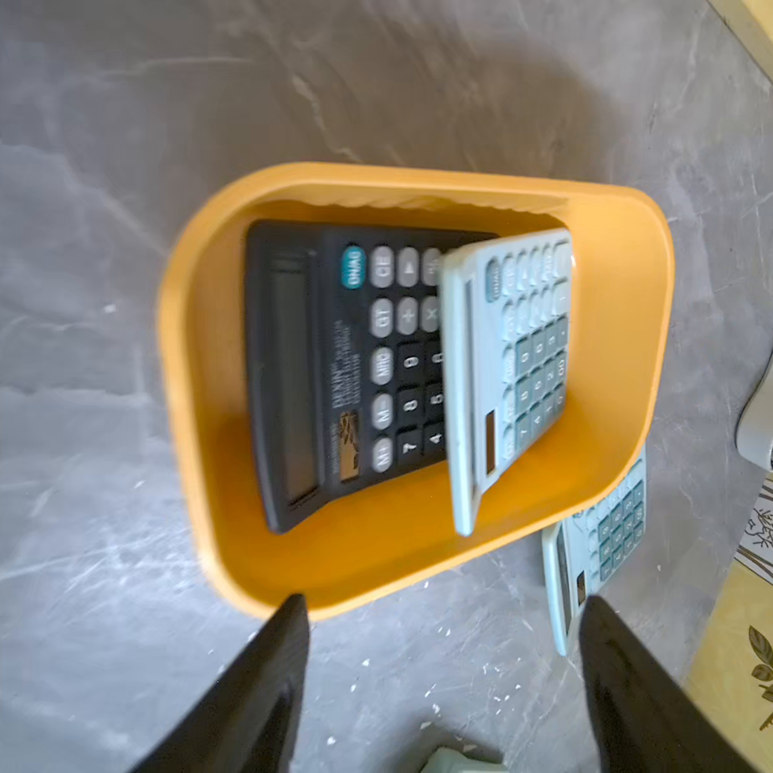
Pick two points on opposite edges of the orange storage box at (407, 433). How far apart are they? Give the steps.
Physical span ≈ 16.3 cm
Edges: (398, 589), (423, 170)
Apparent span = sqrt((423 - 398)^2 + (589 - 170)^2) = 420 px
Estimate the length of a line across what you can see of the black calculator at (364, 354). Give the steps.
Physical span ≈ 11.6 cm
Edges: (357, 490), (371, 226)
Apparent span = sqrt((371 - 357)^2 + (490 - 226)^2) = 264 px
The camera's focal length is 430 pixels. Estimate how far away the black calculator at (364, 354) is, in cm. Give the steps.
Distance = focal length * physical span / apparent span = 430 * 11.6 / 264 = 18.9 cm
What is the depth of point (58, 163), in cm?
15.3
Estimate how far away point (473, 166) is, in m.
0.235
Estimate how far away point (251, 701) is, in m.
0.068
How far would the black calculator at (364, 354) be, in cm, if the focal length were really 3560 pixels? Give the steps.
Distance = focal length * physical span / apparent span = 3560 * 11.6 / 264 = 156.4 cm
